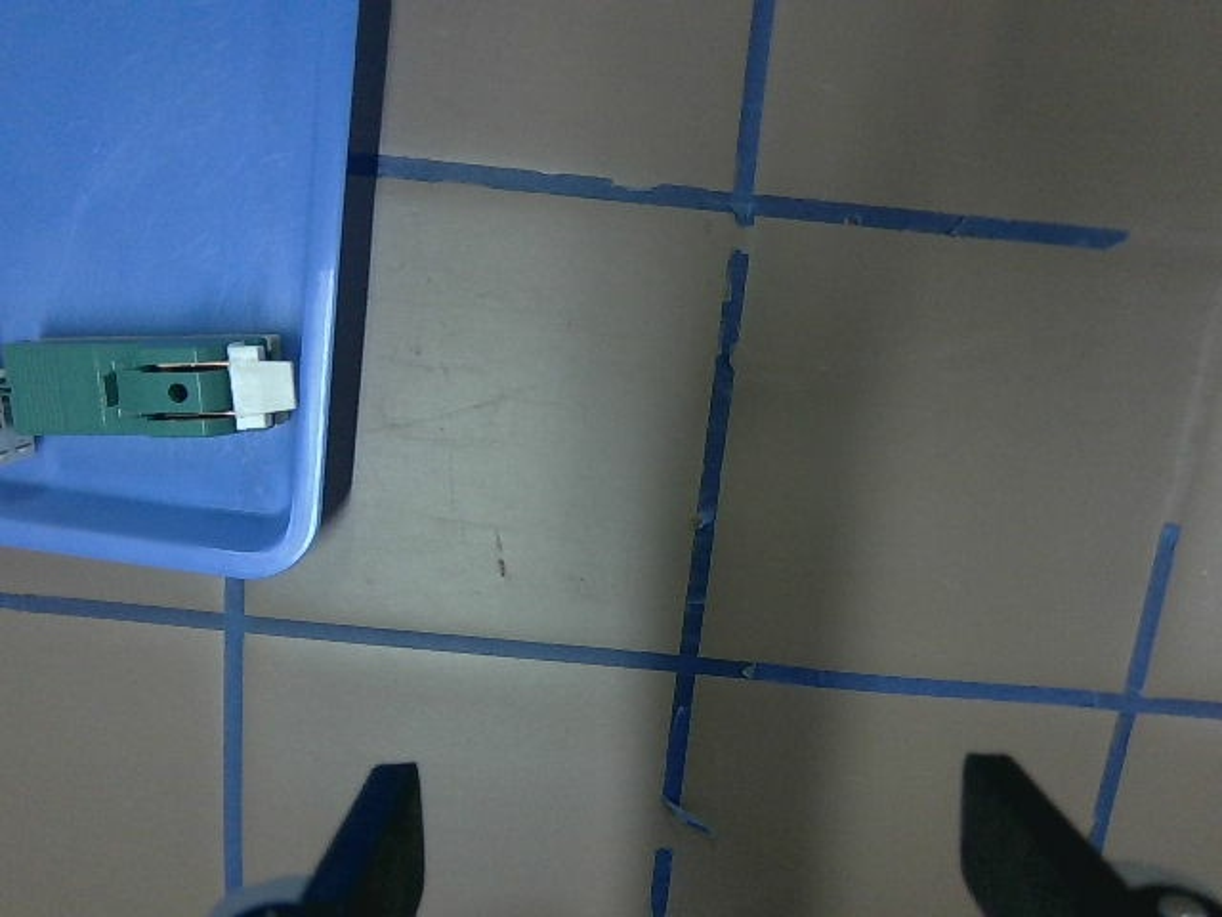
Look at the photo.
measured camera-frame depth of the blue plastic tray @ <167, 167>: 415 mm
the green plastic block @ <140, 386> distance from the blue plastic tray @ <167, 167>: 106 mm
